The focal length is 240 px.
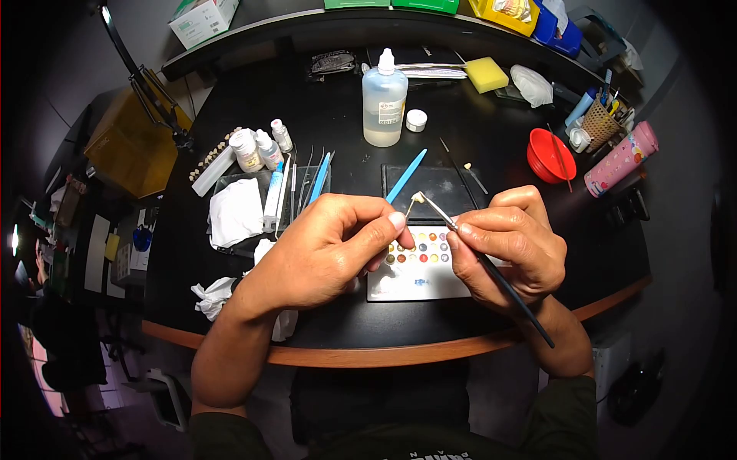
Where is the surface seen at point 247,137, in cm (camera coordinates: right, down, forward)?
(-17.6, -14.5, 28.6)

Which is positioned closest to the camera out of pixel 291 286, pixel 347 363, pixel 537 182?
pixel 291 286

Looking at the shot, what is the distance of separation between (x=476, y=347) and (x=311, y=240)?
240 mm

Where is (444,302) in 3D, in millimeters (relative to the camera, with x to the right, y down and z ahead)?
(93, 79, 271)

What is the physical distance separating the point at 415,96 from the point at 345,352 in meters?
0.46

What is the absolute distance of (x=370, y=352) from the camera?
0.839ft

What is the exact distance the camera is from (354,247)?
155 mm

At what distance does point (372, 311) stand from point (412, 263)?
7.5 cm

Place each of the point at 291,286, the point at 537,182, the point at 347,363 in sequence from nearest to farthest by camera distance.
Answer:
the point at 291,286, the point at 347,363, the point at 537,182

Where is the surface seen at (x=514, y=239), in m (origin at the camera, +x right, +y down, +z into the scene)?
(0.095, 0.001, 0.133)

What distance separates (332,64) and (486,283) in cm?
46.8

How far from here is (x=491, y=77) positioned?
371mm

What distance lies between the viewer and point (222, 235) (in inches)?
11.44

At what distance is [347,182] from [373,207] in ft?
0.53

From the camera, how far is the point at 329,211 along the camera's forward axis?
0.16 m

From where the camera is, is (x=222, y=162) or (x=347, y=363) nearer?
(x=347, y=363)

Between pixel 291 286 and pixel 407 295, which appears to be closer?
pixel 291 286

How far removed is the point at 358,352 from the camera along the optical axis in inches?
10.06

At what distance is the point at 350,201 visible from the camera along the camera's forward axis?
0.566 feet

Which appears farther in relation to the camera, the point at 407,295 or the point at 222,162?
the point at 222,162

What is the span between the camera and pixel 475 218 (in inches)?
6.34

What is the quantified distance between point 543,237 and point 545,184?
0.952ft

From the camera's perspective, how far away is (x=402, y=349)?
25.5 cm
